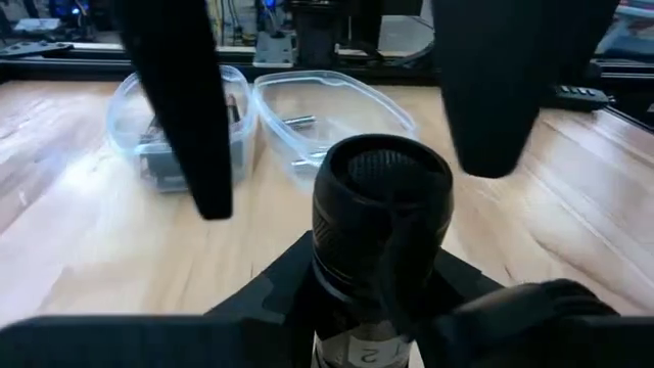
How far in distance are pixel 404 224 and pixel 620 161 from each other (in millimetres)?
348

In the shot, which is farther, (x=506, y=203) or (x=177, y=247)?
(x=506, y=203)

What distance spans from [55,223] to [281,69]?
281 millimetres

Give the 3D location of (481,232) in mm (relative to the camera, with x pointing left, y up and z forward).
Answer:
(-97, -29, 211)

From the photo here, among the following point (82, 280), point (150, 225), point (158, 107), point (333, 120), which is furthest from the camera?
point (333, 120)

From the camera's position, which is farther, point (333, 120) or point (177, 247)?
point (333, 120)

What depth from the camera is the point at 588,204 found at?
242 mm

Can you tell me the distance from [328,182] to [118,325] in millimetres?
40

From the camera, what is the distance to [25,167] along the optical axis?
234mm

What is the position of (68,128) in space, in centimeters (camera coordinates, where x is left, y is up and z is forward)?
(22.5, 5.1, 28.1)

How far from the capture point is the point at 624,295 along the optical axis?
178 mm

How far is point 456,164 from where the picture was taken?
27.7cm

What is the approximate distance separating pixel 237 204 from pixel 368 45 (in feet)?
1.034

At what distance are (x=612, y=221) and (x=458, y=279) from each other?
0.232m

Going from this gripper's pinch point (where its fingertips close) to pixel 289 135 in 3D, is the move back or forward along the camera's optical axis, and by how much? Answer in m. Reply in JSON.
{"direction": "forward", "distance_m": 0.104}

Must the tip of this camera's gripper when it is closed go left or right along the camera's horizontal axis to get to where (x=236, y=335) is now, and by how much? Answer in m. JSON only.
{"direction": "left", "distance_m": 0.020}

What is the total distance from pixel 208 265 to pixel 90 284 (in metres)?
0.056

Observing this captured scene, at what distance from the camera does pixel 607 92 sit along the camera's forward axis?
464 mm

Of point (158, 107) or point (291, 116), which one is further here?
point (291, 116)

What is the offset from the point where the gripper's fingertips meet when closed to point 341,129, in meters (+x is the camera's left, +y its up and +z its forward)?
(-0.001, 0.073, 0.199)

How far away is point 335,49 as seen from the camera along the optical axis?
0.419m

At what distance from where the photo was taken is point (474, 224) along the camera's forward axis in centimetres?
21.6

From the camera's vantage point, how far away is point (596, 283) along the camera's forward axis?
18.4 cm

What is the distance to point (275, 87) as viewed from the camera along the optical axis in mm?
381

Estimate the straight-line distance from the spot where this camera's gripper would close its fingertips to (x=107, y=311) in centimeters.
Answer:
12.7

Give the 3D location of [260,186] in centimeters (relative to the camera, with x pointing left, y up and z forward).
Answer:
(4.9, 0.1, 23.4)

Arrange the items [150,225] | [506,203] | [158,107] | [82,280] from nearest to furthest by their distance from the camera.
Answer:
[158,107]
[82,280]
[150,225]
[506,203]
